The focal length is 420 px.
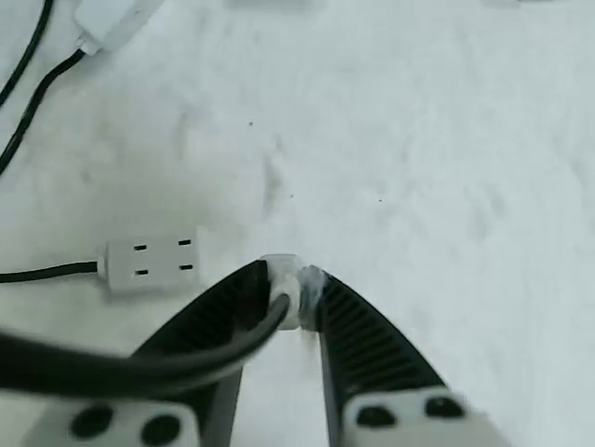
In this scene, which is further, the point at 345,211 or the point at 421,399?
the point at 345,211

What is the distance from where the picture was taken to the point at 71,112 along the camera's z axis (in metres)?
0.245

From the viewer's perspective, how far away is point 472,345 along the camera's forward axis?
0.207 meters

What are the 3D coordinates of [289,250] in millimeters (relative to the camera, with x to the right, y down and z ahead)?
(-1, 17, 221)

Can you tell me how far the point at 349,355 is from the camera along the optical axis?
97 millimetres

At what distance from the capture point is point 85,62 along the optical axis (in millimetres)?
250

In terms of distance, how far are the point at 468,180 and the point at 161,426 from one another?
196 millimetres

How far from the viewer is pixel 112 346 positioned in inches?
8.61

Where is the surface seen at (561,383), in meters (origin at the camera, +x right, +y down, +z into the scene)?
(0.128, 0.078, 0.201)

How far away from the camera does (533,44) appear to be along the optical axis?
230 millimetres

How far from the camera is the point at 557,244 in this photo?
0.212 m

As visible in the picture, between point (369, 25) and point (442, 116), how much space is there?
66 mm

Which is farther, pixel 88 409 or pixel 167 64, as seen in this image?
pixel 167 64

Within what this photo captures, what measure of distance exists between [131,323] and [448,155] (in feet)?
0.616

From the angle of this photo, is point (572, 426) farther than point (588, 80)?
No

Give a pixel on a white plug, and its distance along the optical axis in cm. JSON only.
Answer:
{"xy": [287, 277], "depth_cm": 12.8}

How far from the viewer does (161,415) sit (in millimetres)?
73

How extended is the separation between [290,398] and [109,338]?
0.322ft
